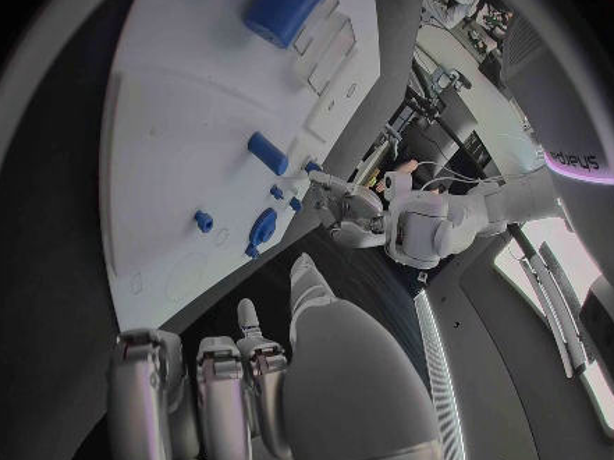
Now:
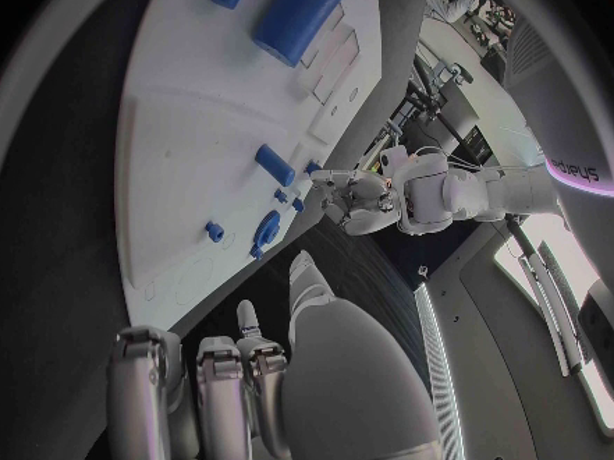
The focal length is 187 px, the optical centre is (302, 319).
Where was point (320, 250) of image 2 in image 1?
[320, 256]
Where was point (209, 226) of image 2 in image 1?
[198, 215]
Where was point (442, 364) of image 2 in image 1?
[442, 368]
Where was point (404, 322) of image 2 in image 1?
[404, 329]
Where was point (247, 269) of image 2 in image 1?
[243, 270]
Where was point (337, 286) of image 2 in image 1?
[337, 292]
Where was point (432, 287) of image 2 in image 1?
[432, 294]
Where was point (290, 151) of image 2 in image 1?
[286, 144]
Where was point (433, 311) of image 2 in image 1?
[433, 317]
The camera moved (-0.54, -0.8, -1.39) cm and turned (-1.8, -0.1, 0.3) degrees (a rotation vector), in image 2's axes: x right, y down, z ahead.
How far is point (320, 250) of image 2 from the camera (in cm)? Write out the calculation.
Match in image 1: (320, 256)
Lens distortion: too large to triangulate
Depth: about 139.7 cm
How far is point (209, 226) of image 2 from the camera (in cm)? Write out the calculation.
Match in image 1: (198, 215)
Lens distortion: too large to triangulate
Depth: about 14.8 cm
